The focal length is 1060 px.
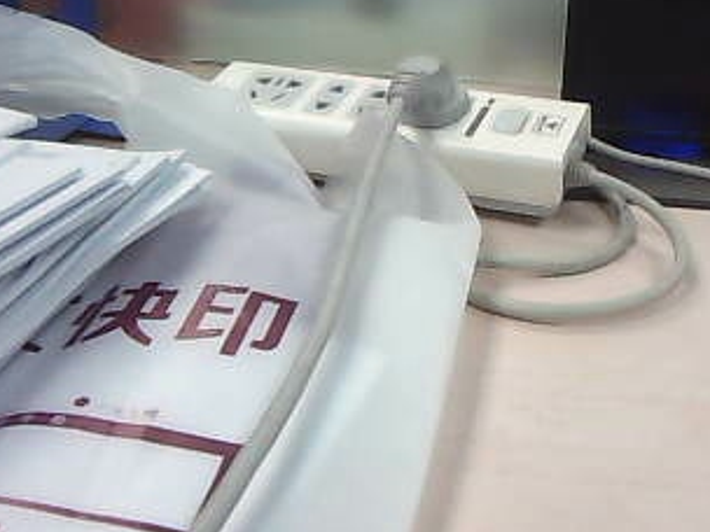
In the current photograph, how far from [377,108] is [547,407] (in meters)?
0.192

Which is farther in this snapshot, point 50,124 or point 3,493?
point 50,124

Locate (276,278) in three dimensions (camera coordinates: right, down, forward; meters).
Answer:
(-0.028, 0.004, 0.394)

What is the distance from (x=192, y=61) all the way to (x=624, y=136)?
10.81 inches

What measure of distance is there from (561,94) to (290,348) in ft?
0.994

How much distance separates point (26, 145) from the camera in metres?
0.403

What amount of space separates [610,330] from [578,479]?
0.287 feet

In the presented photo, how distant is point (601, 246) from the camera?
0.472m

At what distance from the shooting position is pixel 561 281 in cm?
45.0

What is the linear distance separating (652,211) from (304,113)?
0.172 m

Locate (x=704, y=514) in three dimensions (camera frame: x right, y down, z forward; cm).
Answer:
(11.0, 7.9, 33.4)

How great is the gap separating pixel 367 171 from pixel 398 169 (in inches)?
1.15

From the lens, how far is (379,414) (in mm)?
342

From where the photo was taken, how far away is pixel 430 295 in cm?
39.3

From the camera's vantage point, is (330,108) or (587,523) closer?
(587,523)

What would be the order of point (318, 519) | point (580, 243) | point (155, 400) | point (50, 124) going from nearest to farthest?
point (318, 519)
point (155, 400)
point (580, 243)
point (50, 124)

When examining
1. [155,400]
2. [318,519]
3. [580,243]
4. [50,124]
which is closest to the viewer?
[318,519]

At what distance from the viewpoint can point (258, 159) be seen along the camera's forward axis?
0.475 metres

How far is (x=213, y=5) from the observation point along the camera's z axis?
65.7 cm

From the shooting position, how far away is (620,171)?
1.770 feet

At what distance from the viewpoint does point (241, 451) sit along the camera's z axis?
32.1 cm

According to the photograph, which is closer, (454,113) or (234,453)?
(234,453)

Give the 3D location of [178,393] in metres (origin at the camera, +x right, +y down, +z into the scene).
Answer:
(-0.053, 0.039, 0.346)
